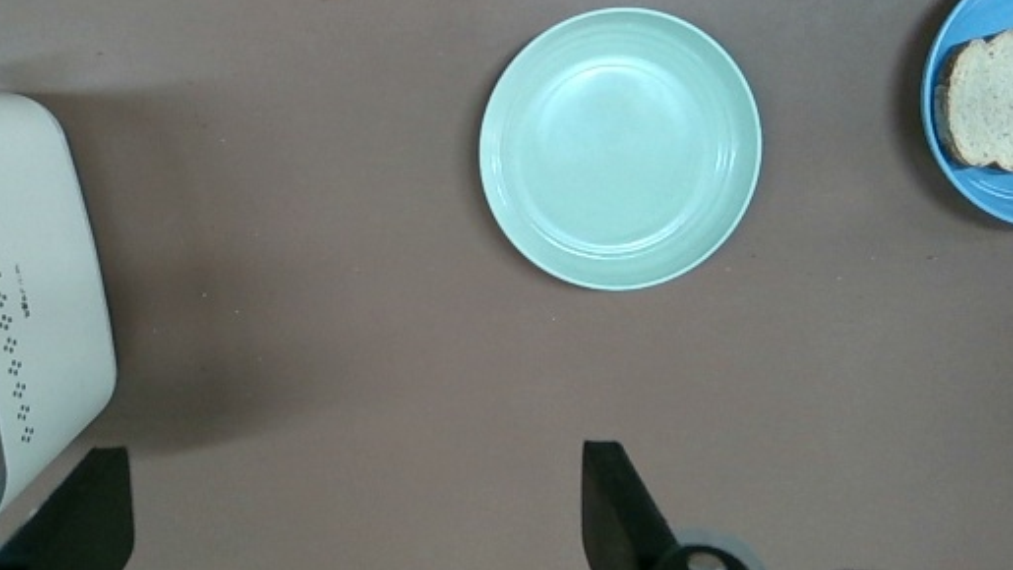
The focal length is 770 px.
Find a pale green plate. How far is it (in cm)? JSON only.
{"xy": [620, 126], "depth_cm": 54.7}
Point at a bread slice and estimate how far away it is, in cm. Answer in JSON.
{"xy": [986, 75], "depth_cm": 53.2}
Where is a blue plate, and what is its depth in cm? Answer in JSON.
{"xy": [996, 6], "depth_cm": 53.5}
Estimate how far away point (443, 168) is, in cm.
55.8
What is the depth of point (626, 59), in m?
0.541
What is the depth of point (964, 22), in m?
0.535
